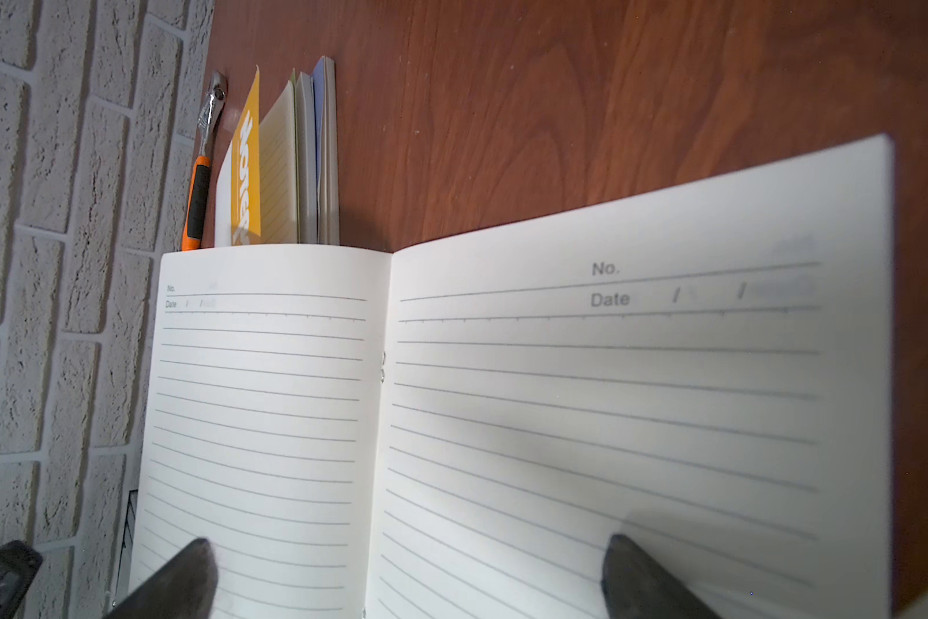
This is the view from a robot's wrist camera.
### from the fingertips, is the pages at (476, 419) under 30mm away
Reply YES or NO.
NO

